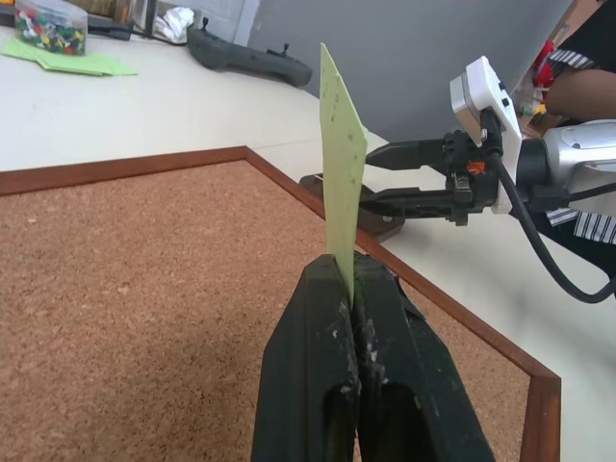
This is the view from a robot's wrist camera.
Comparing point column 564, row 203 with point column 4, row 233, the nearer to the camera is point column 4, row 233.
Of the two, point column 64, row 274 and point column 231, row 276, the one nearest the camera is point column 64, row 274.
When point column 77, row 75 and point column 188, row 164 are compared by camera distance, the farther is point column 77, row 75.
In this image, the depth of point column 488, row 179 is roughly 10.3 inches.
